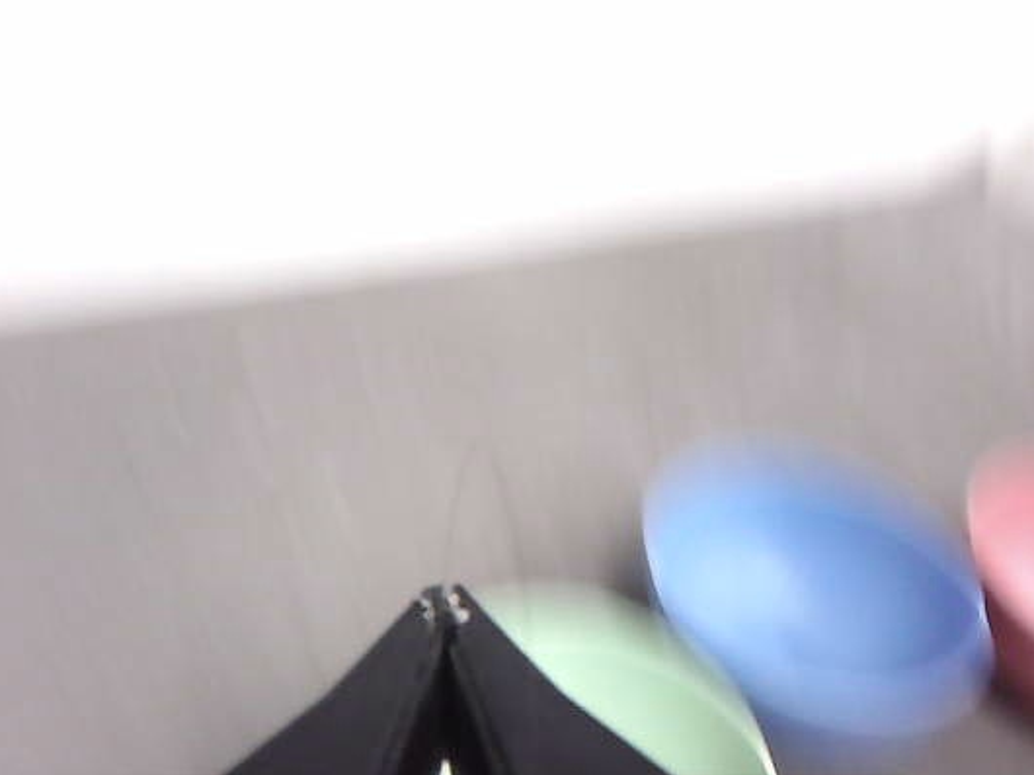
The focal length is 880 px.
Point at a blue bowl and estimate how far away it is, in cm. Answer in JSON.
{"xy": [826, 592], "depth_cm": 47.1}
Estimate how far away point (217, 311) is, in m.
0.739
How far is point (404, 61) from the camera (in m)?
0.772
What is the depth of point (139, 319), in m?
0.727
